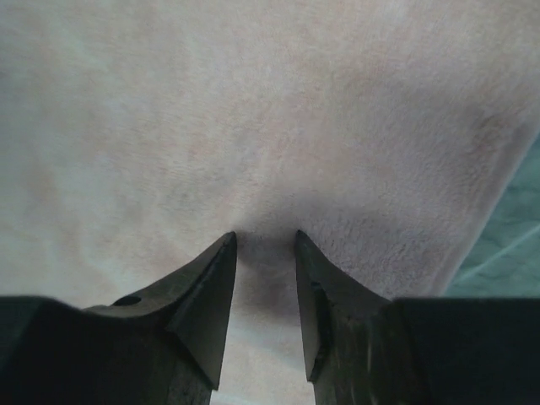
**What's the spatial distance between the spot at pixel 86,236 and the pink towel at 253,101?
a: 0.11 m
b: 0.08 m
c: 0.16 m
d: 0.05 m**
a: 0.11 m

**Between the spot at pixel 197,45 and the spot at pixel 22,239, what's closest to the camera?
a: the spot at pixel 22,239
b: the spot at pixel 197,45**
b: the spot at pixel 197,45

**Where along the depth axis is the pink towel at 253,101, counting from the camera?
a: 0.13 m
b: 0.05 m
c: 0.08 m
d: 0.03 m**
a: 0.13 m

**Estimate how far from the lens the spot at pixel 521,268 is.
a: 0.46 m
b: 0.31 m
c: 0.21 m
d: 0.14 m**
d: 0.14 m

**Tell me how far into the scene the spot at pixel 86,236 sits, measured from the camera.
a: 0.08 m
b: 0.16 m**
b: 0.16 m

**What's the depth of the spot at pixel 400,56 in this frame?
a: 0.47 m
b: 0.12 m
c: 0.23 m
d: 0.06 m**
b: 0.12 m

**What is the distance between the camera and the spot at pixel 440,202?
a: 0.62 m
b: 0.29 m
c: 0.13 m**
c: 0.13 m

